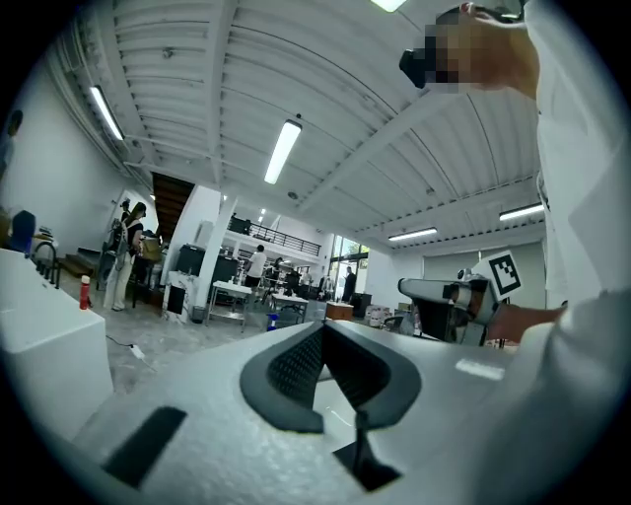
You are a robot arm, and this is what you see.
**Question:** Depth estimate for point (x=315, y=137), please. Say it as you would aloud.
**Answer:** Five feet

**Question:** Based on this photo, what's the distance between point (x=286, y=185) and point (x=327, y=165)? Say it as you would aloud.
**Answer:** Four feet

**Question:** Let me know the depth of point (x=360, y=279). Say it as you would aloud.
**Answer:** Seventeen feet

**Question:** Less than 3.5 feet from the camera: is that where point (x=317, y=181) is? Reply YES or NO.
**Answer:** NO

**Question:** Along the viewing direction, how far away is point (x=207, y=294)? Say it as you would aloud.
**Answer:** Eight feet

**Question:** How far off is point (x=286, y=185) from whoever took this picture? Say it as you would aloud.
**Answer:** Nine feet

**Question:** Give me the range from the camera to point (x=268, y=177). Say it as you would aloud.
**Answer:** Seven feet

**Question:** how far away is point (x=327, y=165) from the camera in this shot
Say it as you would aloud.
**Answer:** Seven feet

